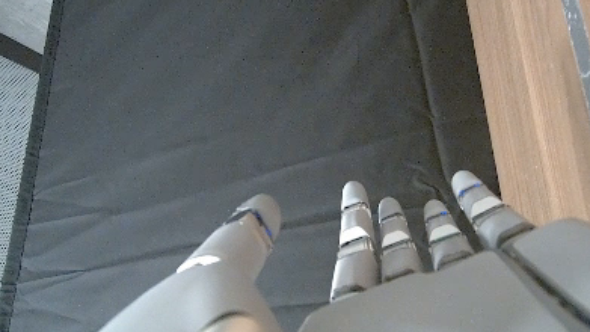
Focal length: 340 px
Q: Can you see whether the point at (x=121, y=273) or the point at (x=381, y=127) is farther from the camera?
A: point at (x=121, y=273)
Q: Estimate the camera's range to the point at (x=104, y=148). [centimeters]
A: 70.3
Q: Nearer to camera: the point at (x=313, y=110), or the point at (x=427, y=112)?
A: point at (x=427, y=112)
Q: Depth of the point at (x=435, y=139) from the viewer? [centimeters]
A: 46.3
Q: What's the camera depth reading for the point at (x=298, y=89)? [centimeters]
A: 57.9
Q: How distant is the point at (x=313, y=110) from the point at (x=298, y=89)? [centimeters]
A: 4.8
